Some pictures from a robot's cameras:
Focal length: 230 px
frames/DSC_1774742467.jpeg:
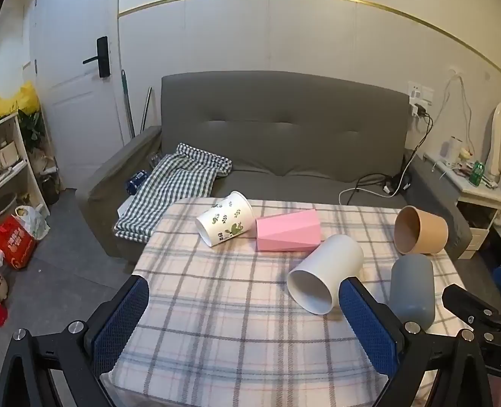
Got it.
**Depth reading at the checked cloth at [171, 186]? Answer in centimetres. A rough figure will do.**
81 cm

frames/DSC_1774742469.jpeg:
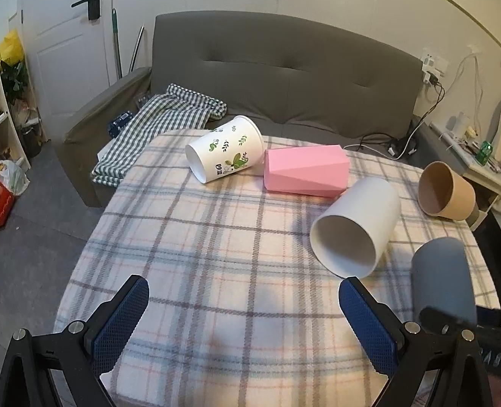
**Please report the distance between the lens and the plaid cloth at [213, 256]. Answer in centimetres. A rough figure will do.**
22 cm

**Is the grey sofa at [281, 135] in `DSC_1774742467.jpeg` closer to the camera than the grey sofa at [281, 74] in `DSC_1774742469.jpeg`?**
No

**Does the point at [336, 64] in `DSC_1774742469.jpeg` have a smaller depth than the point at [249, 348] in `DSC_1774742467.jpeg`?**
No

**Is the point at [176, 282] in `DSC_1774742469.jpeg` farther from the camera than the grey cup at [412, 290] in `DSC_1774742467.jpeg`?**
No

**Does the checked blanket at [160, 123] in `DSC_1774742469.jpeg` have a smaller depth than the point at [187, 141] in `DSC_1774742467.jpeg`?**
Yes

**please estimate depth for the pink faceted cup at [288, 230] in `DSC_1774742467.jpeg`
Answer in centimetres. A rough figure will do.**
34 cm

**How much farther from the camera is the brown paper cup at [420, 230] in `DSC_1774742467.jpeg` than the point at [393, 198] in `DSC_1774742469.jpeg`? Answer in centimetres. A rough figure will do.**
9 cm

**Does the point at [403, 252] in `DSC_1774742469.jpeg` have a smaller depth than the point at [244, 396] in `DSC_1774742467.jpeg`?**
No

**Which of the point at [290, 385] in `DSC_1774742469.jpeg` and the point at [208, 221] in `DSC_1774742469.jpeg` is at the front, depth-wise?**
The point at [290, 385] in `DSC_1774742469.jpeg`

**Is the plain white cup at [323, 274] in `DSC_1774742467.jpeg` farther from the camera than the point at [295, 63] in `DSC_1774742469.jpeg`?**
No

